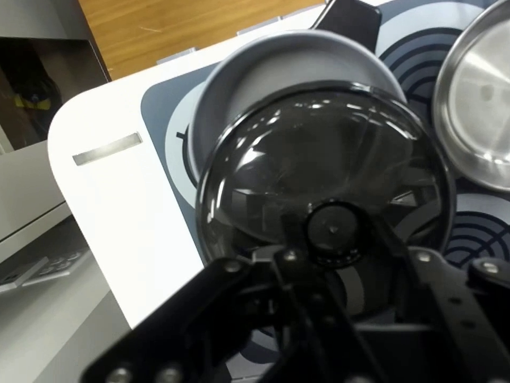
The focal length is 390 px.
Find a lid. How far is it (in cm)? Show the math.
Position in the image: (327, 164)
Edge pixels: (203, 174), (448, 174)
Apparent size = 448 - 203 = 245 px
True size ≈ 10.8 cm
Distance = focal length × true size / apparent size = 390 × 10.8 / 245 = 17.2 cm
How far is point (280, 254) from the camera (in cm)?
12.8
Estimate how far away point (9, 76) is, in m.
0.84
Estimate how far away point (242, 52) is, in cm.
19.9
